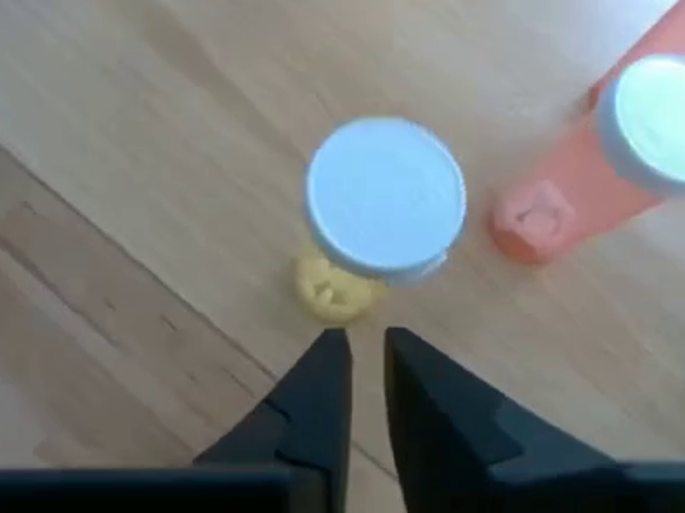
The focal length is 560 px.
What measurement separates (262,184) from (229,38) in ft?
0.156

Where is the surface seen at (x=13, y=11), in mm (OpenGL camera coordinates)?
(-95, 70, -156)

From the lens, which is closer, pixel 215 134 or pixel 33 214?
pixel 215 134

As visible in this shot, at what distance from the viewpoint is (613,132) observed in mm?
102

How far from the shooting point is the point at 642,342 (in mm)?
158

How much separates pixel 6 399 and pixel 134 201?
17.7cm

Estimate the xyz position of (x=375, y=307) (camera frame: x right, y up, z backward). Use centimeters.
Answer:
(0.9, -1.3, -14.9)

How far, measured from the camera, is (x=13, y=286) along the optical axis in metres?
0.276

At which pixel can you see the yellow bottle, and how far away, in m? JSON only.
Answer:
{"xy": [384, 201], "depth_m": 0.090}

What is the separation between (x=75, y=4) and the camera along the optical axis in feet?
0.525

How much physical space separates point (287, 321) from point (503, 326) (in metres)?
0.058

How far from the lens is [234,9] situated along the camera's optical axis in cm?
16.8

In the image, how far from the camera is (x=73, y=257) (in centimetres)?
28.5

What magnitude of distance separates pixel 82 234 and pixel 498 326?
8.91 inches

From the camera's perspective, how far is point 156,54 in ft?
0.524

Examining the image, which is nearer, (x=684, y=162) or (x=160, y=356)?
(x=684, y=162)

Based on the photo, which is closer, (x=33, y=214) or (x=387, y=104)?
(x=387, y=104)

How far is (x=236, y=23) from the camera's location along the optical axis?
0.167 metres
